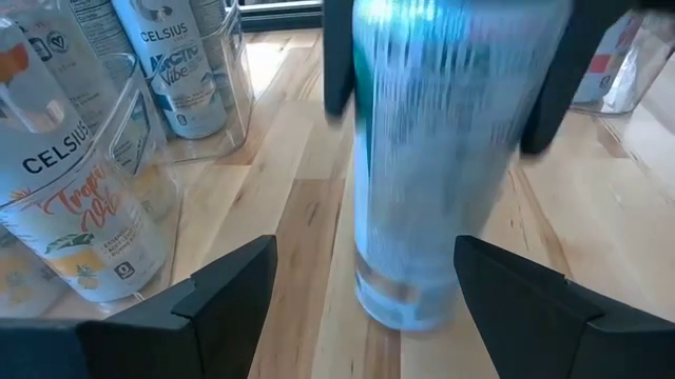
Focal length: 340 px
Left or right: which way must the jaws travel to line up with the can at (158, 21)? The answer is left.
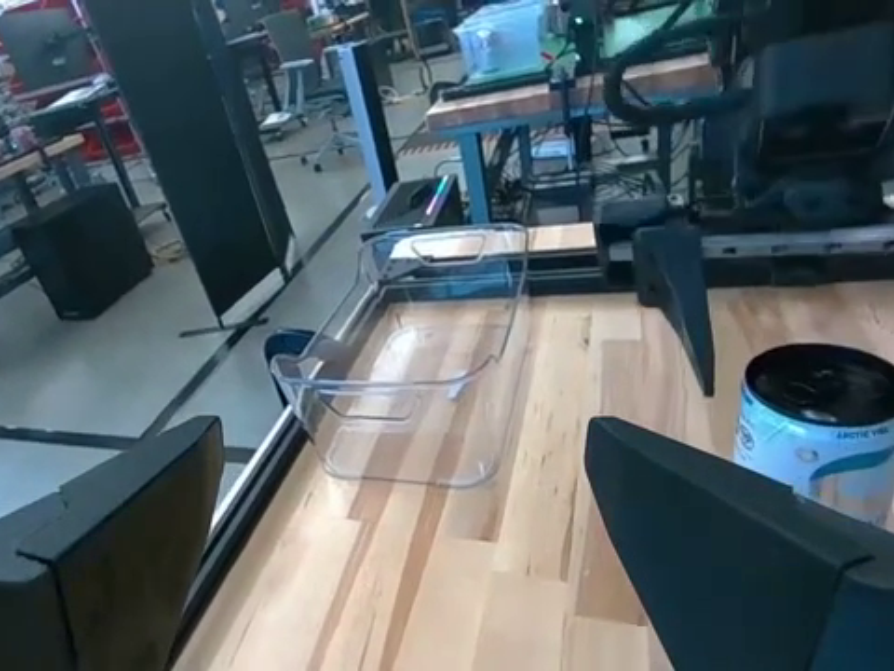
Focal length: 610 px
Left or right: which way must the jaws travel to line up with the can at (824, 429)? The answer is right.
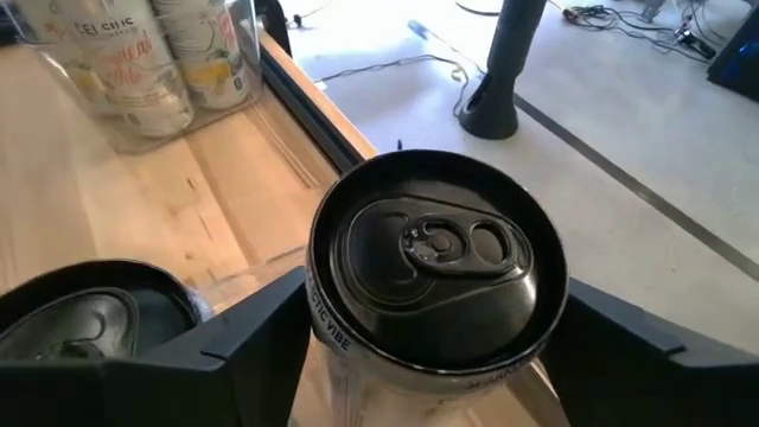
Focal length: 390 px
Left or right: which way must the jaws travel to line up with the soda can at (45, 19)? The answer is left.
